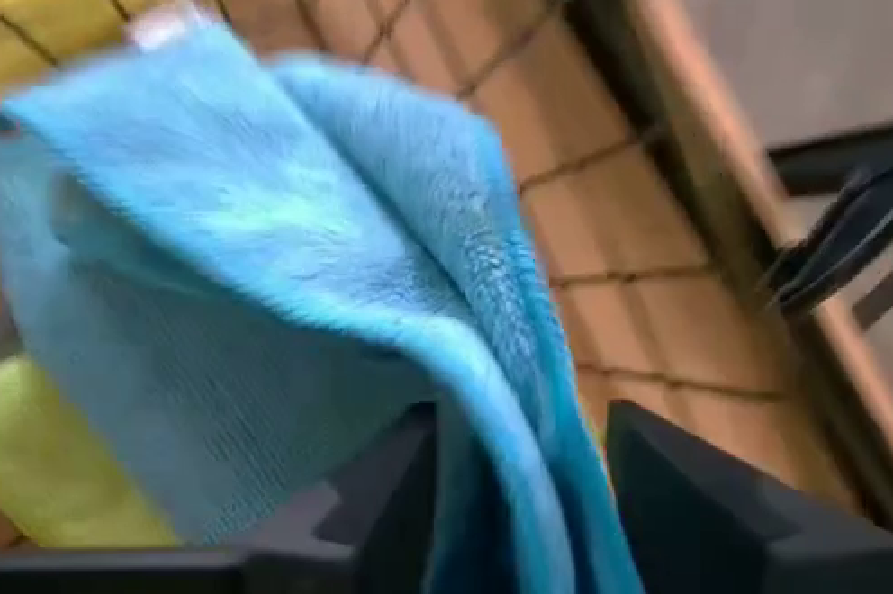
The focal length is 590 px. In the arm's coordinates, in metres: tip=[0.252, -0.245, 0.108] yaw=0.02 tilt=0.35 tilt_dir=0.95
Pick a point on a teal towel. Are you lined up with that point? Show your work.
Teal towel: pixel (303, 306)
Going straight down, the gripper lands at: (524, 425)
Gap right in the picture ~ -0.040 m
Gap up in the picture ~ 0.022 m
Picture right, in the arm's axes = (cos(yaw), sin(yaw)) = (cos(0.02), sin(0.02)) = (1.000, 0.020)
Picture up, in the arm's axes = (-sin(yaw), cos(yaw)) = (-0.020, 1.000)
Move = gap right * picture right + gap up * picture up = -0.040 * (1.000, 0.020) + 0.022 * (-0.020, 1.000) = (-0.040, 0.021) m
Goal = tip + move = (0.252, -0.245) + (-0.040, 0.021) = (0.212, -0.224) m
Length of the move = sqrt((-0.040)**2 + 0.021**2) = 0.045 m
Lined up (within 0.02 m)? 0.045 >= 0.02, so no
